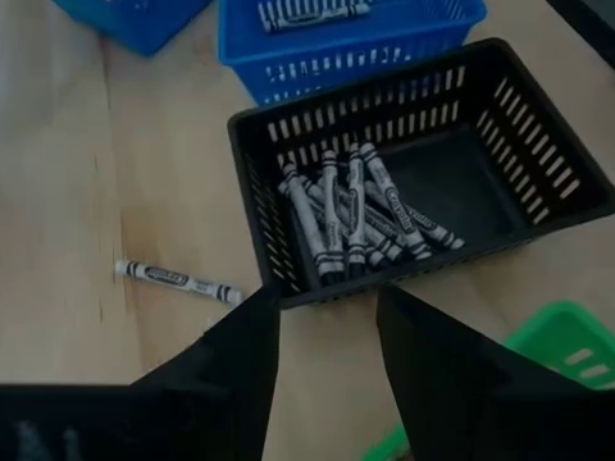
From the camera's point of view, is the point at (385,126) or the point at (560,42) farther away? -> the point at (560,42)
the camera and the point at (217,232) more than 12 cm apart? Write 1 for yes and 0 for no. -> 1
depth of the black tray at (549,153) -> approx. 20.6 cm
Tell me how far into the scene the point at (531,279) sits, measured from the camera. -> approx. 21.9 cm
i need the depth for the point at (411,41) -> approx. 23.8 cm
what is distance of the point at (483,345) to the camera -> approx. 7.3 cm
